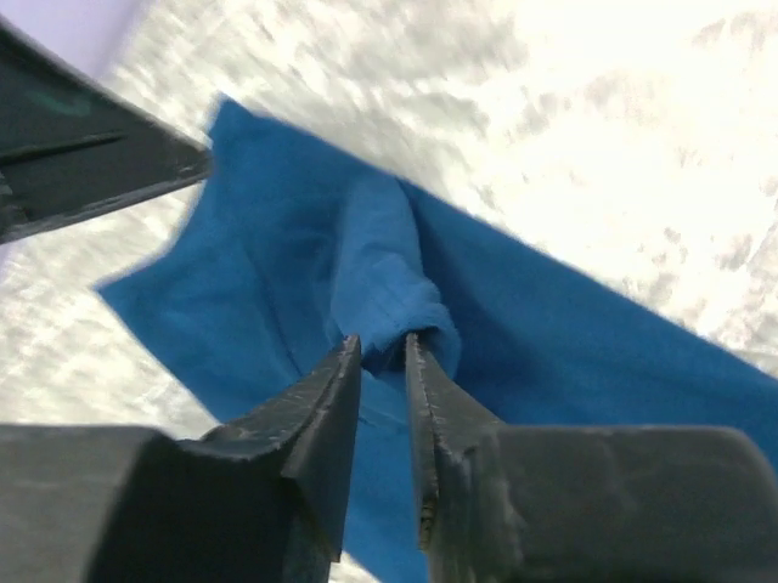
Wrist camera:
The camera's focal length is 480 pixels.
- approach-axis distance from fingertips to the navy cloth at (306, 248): 12.7 centimeters.
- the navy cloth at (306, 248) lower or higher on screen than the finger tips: Higher.
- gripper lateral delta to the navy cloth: Left 5.2 centimeters.
